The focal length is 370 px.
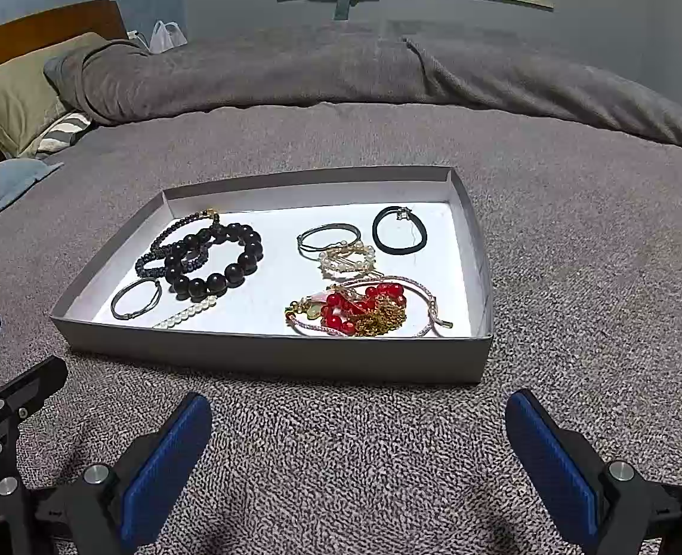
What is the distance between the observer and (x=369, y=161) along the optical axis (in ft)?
1.35

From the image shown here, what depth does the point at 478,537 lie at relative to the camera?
111 mm

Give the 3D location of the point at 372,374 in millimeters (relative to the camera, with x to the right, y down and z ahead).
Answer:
(16, 48, 178)

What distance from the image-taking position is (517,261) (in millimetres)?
247

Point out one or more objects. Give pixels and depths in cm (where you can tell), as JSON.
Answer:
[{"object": "black beaded bracelet", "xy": [216, 261]}, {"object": "shallow grey tray", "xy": [270, 352], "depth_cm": 17.8}]

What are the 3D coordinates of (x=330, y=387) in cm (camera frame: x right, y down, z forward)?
(-0.6, 5.6, 18.3)

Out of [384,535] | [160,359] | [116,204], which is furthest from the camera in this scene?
[116,204]

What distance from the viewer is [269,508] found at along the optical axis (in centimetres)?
13.4

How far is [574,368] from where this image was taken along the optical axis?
169 mm

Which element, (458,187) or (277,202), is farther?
(277,202)

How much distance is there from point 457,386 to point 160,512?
149mm

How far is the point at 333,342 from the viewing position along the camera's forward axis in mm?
165

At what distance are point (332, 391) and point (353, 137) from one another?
397 mm

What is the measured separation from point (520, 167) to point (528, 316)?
0.25 m

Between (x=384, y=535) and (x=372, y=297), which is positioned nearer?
(x=384, y=535)

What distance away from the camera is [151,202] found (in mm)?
334

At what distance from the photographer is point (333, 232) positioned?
297 mm

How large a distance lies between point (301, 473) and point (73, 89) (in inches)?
47.98
